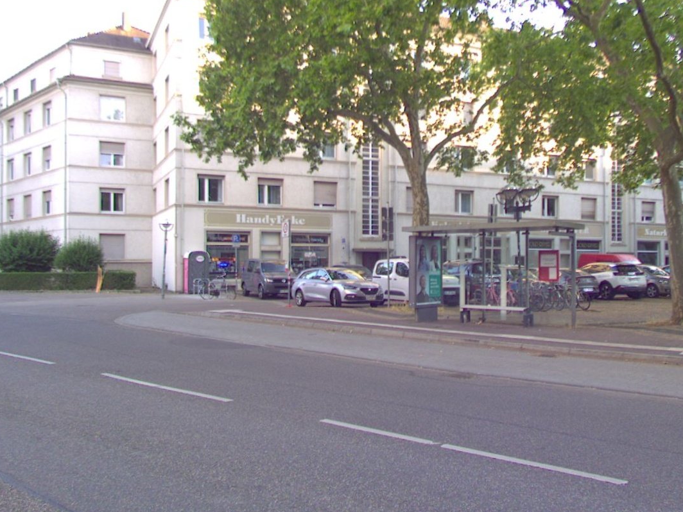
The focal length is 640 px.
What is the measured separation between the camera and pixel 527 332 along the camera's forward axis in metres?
14.5

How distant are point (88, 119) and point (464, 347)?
3644cm

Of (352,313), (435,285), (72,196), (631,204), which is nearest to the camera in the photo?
(435,285)

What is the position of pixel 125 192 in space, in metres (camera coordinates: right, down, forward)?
(-14.48, -4.13, 43.43)

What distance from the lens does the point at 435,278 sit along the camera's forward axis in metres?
17.4

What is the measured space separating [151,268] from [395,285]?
81.0ft

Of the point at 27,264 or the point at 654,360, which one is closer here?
the point at 654,360

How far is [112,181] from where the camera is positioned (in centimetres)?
4306

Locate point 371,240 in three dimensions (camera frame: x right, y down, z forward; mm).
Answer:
(1935, -932, 40900)

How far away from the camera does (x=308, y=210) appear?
3899cm

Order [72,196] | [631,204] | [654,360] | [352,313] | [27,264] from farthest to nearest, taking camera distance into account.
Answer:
1. [631,204]
2. [72,196]
3. [27,264]
4. [352,313]
5. [654,360]

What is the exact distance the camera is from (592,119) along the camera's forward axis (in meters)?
23.6

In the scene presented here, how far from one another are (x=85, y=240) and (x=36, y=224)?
610 centimetres

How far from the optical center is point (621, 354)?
1156 cm

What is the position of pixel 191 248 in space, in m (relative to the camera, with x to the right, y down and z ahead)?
(-8.38, -0.39, 36.17)

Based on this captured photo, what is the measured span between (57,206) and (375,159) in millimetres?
21393

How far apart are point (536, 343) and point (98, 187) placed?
36428 mm

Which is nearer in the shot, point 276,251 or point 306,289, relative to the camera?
point 306,289

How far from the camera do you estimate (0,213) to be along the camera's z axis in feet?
169

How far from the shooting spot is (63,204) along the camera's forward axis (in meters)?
42.4

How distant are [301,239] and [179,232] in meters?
10.3

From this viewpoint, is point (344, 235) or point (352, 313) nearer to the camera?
point (352, 313)

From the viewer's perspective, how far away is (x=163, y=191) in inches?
1560
